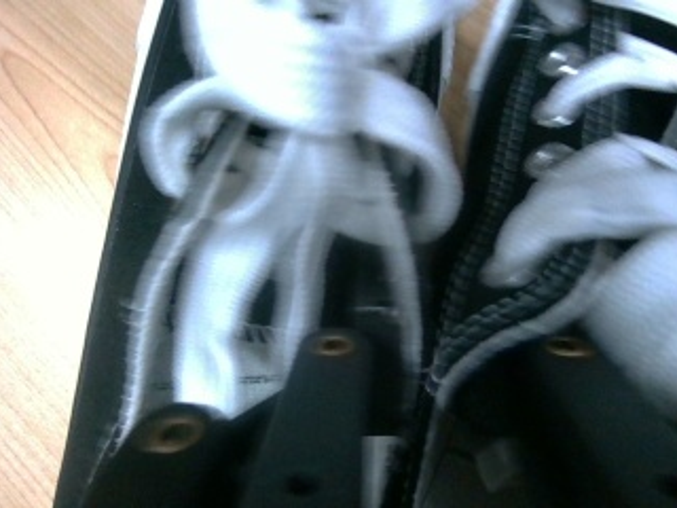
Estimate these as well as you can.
The camera's distance to the spot at pixel (24, 178) comes out to 17 cm.
The distance between the lens and the spot at pixel (37, 278) is 16 cm.
The image puts the spot at pixel (43, 144) at a depth of 17 cm.
In camera coordinates, the spot at pixel (451, 109) has a depth of 16 cm.
The image puts the spot at pixel (589, 238) at a depth of 8 cm.
From where the picture was taken, the spot at pixel (358, 356) is about 7 cm away.
The spot at pixel (70, 155) lies at roughly 17 cm from the camera.
The spot at pixel (451, 109) and the spot at pixel (358, 356) are 12 cm apart.
